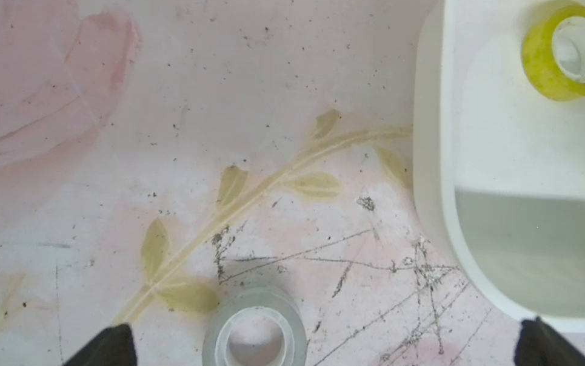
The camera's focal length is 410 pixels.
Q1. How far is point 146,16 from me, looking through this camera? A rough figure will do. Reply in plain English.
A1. Point 146,16 appears at a camera distance of 209mm.

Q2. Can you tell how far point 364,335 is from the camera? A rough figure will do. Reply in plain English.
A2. The camera is separated from point 364,335 by 218mm.

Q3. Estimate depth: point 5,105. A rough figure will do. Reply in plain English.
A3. Point 5,105 has a depth from the camera of 205mm.

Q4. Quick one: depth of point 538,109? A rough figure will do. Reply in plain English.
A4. The camera sees point 538,109 at a depth of 221mm.

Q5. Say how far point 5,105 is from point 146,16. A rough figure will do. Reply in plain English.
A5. Point 5,105 and point 146,16 sit about 77mm from each other.

